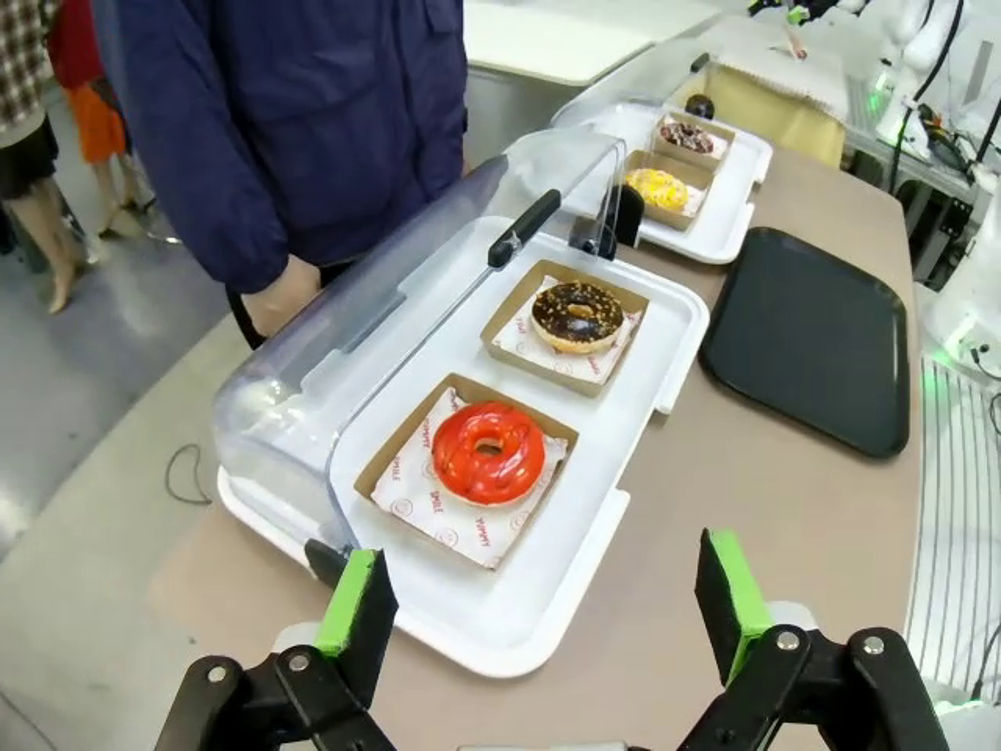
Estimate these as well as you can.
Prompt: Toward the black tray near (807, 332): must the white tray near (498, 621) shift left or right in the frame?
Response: right

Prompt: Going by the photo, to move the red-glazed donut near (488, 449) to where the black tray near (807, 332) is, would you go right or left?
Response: right

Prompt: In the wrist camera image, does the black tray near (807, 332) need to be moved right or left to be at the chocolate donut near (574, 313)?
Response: left

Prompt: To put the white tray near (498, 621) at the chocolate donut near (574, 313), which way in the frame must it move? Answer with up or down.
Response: up

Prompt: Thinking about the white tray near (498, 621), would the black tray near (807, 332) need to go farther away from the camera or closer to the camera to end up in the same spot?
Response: closer

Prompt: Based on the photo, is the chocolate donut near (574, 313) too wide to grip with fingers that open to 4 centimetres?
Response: Yes

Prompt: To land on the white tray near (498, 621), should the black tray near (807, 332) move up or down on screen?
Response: down

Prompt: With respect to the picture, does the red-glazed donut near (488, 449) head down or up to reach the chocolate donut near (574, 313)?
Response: up

